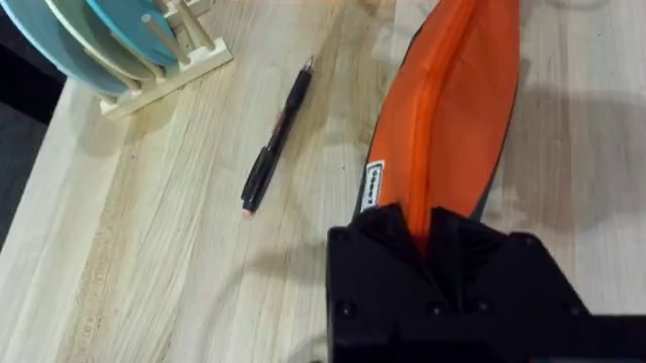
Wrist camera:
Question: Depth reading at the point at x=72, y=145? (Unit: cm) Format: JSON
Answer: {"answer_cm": 34.1}

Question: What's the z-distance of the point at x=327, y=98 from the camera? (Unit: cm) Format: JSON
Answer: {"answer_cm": 31.0}

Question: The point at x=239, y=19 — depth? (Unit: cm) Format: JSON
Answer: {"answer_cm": 35.1}

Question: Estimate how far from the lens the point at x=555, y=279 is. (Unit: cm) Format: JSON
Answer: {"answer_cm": 11.4}

